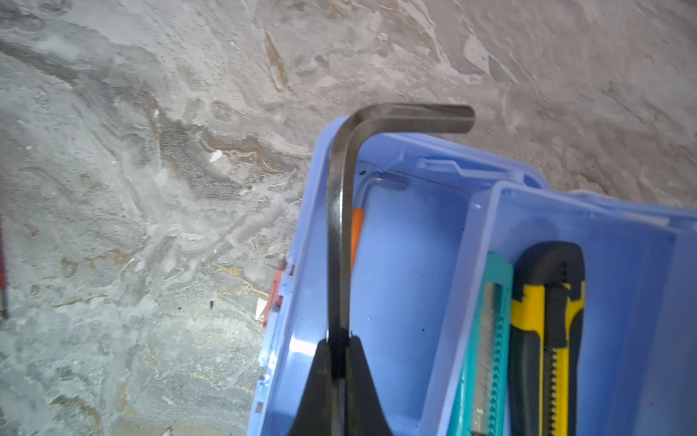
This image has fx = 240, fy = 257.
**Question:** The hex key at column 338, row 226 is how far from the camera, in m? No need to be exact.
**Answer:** 0.08 meters

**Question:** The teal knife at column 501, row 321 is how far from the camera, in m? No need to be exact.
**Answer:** 0.14 meters

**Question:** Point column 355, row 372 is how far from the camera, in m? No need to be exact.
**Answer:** 0.07 meters

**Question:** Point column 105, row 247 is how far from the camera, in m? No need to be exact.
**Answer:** 0.21 meters

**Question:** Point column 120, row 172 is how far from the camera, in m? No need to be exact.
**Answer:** 0.21 meters

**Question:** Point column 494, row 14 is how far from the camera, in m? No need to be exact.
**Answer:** 0.23 meters

